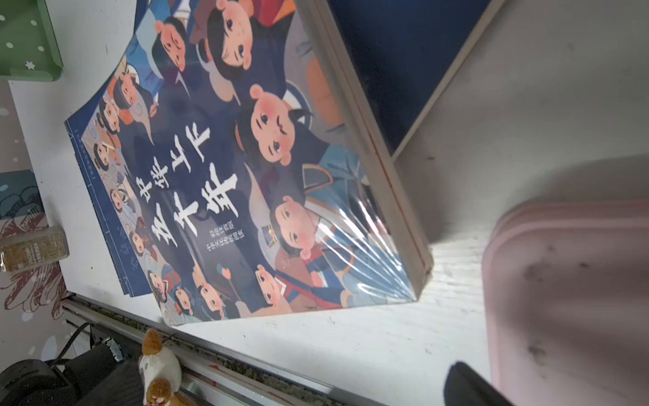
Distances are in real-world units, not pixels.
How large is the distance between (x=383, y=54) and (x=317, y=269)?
0.296 ft

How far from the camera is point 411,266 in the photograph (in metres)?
0.125

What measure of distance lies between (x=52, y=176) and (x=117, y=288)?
0.239 m

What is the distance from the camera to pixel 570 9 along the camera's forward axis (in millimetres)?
110

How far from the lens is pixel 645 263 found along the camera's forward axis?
0.093 meters

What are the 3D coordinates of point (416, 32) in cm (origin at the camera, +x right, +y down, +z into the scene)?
(3.2, -5.7, 11.4)

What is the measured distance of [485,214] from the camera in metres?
0.138

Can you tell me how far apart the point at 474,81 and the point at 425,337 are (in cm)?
11.7

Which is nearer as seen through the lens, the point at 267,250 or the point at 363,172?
the point at 363,172

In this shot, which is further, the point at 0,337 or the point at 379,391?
the point at 0,337

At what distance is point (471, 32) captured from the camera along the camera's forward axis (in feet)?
0.351

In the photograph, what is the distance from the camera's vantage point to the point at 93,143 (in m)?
0.238

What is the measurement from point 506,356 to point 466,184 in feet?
0.208

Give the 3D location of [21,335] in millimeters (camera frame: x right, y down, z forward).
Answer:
(-612, 252, 564)

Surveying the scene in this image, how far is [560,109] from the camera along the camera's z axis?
117 mm

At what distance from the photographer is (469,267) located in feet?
0.481
